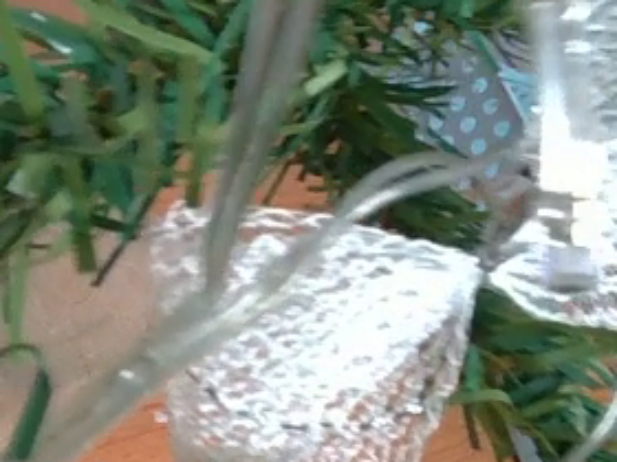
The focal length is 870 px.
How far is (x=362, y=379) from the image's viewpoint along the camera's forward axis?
0.352 feet

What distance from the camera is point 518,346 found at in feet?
0.406

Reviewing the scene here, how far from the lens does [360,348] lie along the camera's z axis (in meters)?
0.106

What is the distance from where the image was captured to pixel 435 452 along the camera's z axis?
37.0 centimetres

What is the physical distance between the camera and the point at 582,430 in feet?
0.399

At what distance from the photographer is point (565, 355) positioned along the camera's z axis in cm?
12.3

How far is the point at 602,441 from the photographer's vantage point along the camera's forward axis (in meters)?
0.121
